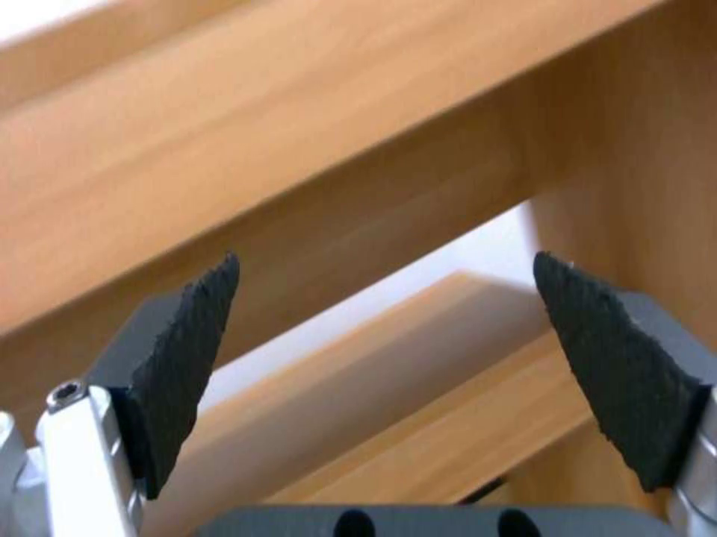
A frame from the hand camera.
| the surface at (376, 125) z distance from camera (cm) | 18.9 |
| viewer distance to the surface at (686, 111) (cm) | 25.7 |
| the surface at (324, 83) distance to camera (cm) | 18.7 |
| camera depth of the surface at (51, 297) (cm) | 17.7 |
